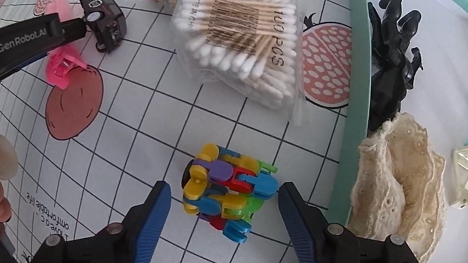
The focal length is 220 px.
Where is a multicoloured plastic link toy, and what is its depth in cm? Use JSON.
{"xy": [228, 193], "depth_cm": 9.8}
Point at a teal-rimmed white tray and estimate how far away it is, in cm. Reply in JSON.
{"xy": [356, 23], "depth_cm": 12.2}
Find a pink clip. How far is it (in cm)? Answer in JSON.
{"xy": [61, 66], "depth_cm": 13.7}
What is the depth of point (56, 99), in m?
0.155
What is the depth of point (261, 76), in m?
0.110
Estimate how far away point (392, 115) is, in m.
0.097
